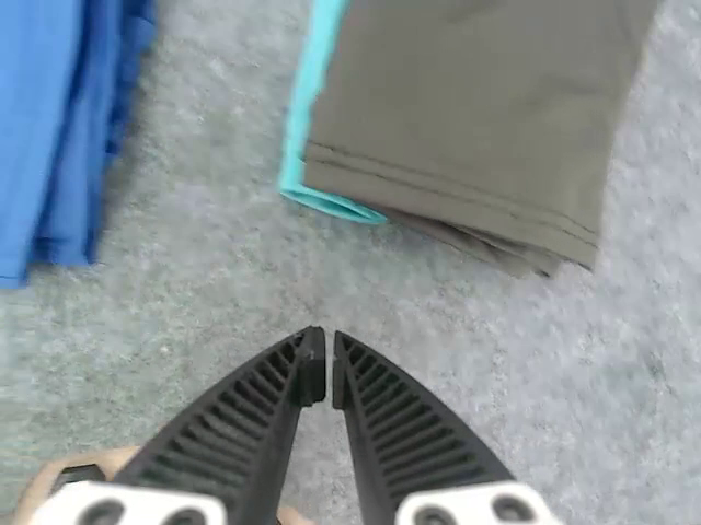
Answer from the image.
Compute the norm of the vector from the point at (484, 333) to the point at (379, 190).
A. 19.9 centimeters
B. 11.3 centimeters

B

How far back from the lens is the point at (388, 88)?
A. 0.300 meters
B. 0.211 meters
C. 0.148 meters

B

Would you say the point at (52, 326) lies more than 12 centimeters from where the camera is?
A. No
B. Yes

B

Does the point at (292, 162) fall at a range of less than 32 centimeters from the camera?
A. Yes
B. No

A

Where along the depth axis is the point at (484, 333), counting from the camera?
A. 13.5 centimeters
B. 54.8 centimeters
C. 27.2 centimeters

C

